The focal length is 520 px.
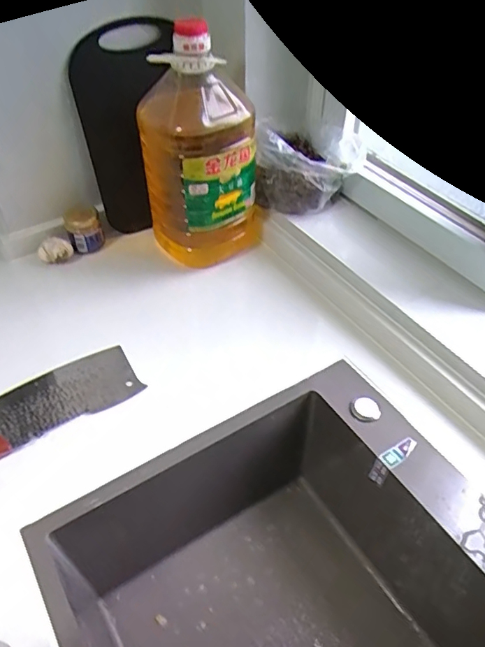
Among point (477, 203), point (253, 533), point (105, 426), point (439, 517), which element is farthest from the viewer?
point (105, 426)

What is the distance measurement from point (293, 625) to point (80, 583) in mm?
278

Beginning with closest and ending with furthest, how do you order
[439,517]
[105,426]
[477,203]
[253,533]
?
[439,517] → [477,203] → [253,533] → [105,426]

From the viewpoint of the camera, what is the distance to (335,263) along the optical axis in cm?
80.6

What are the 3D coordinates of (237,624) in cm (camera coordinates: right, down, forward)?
(-0.6, 38.9, 66.9)

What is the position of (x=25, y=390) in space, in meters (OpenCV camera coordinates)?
(-0.288, 0.089, 0.686)

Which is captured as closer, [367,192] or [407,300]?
[407,300]

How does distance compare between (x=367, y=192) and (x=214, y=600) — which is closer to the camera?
(x=214, y=600)

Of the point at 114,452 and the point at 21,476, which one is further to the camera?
the point at 114,452

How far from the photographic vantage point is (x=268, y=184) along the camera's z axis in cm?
80.7

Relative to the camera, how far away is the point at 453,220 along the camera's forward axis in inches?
28.06

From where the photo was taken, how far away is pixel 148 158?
759mm

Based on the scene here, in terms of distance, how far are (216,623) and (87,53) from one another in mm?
765

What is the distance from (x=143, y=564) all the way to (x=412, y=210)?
0.630 metres

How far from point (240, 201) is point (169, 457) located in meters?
0.394

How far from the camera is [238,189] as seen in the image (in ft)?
2.515

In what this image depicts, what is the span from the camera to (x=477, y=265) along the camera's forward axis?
26.82 inches

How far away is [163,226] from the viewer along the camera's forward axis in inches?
33.00

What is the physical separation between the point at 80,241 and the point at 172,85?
30.7 cm

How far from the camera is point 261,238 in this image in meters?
0.887

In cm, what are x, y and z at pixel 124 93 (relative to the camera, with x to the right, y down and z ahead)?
(-17.4, -33.9, 76.4)

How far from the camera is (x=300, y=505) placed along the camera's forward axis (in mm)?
776

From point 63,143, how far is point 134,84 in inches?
7.32
